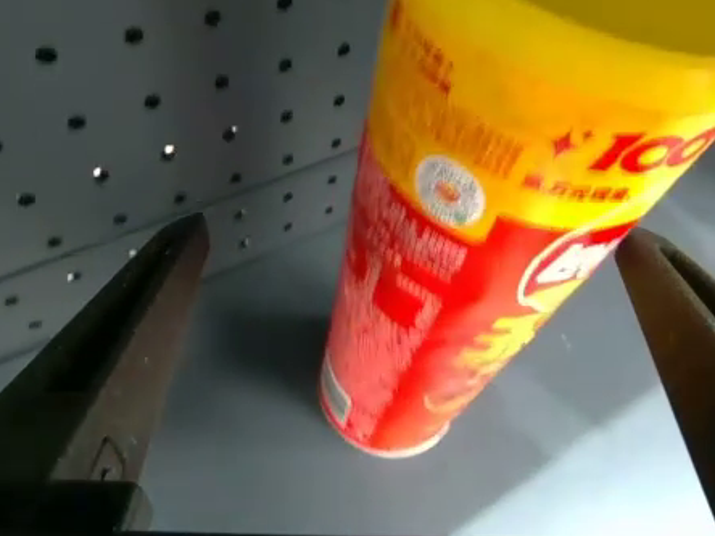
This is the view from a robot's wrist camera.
depth of the can @ x=501, y=247
[millimeters] Say it as you would aloud. Answer: one hundred one millimetres
What's the distance from my viewpoint to pixel x=627, y=511 (millimeters)? Say it as you would aloud. Answer: two hundred twenty-four millimetres
I want the one farther from the camera, pixel x=445, y=506 or pixel x=113, y=176. Answer: pixel x=445, y=506
Please identify which of pixel x=326, y=36 and pixel x=102, y=456 is nearest the camera. Answer: pixel x=102, y=456
Can you tell me which is farther away, pixel x=198, y=482 or pixel x=495, y=296? Answer: pixel x=198, y=482
